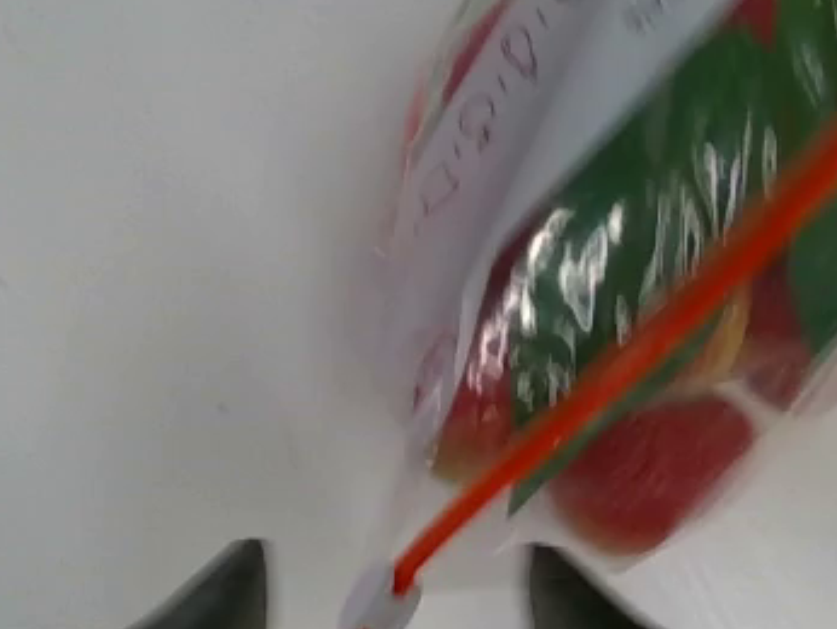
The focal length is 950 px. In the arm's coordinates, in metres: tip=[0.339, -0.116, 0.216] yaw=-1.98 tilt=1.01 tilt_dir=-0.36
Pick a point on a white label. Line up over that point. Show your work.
White label: at (550, 83)
Going straight down, the gripper lands at: (447, 577)
Error right in the picture ≈ 0.028 m
Error up in the picture ≈ 0.112 m
Picture right, in the arm's axes = (cos(yaw), sin(yaw)) = (cos(-1.98), sin(-1.98)) = (-0.398, -0.917)
Picture up, in the arm's axes = (-sin(yaw), cos(yaw)) = (0.917, -0.398)
Move = error right × picture right + error up × picture up = 0.028 × (-0.398, -0.917) + 0.112 × (0.917, -0.398) = (0.092, -0.070) m
Target = tip + move = (0.339, -0.116) + (0.092, -0.070) = (0.431, -0.186) m
Length of the move = √(0.092² + (-0.070)²) = 0.116 m
Lined up to begin with (within 0.02 m)? 0.116 ≥ 0.02, so no
